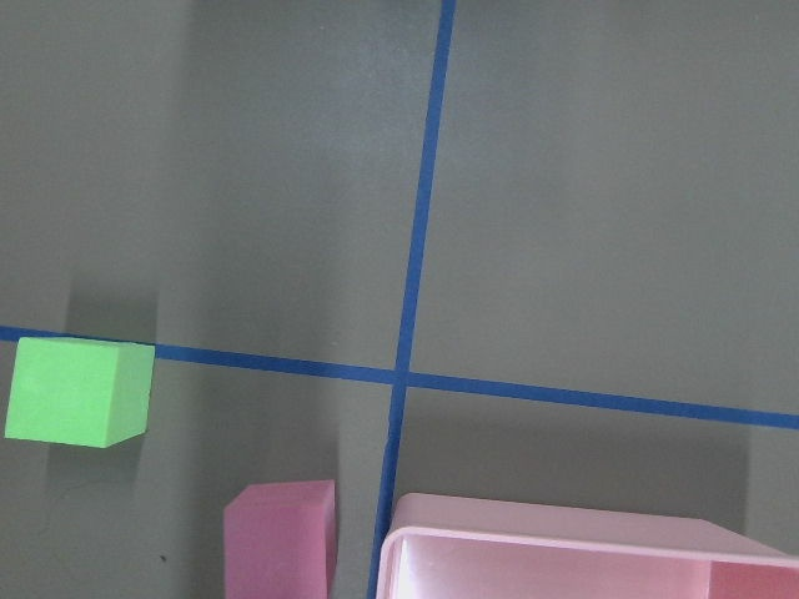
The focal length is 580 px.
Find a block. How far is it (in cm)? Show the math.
Location: (79, 389)
Edges: (74, 443), (85, 340)
Apparent span = √((85 − 74)² + (443 − 340)²) = 104 px
Real span ≈ 6.2 cm
Depth = focal length × real span / apparent span = 580 × 6.2 / 104 = 34.6 cm
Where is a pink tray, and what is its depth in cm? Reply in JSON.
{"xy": [451, 548], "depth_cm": 40.6}
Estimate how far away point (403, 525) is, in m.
0.310
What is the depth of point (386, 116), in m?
0.423
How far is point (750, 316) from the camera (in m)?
0.422
